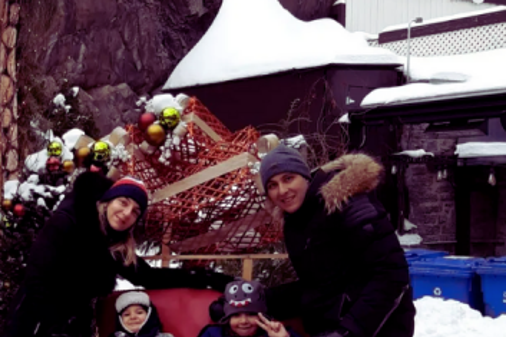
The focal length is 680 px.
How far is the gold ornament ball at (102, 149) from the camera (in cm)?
386.5
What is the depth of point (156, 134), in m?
3.756
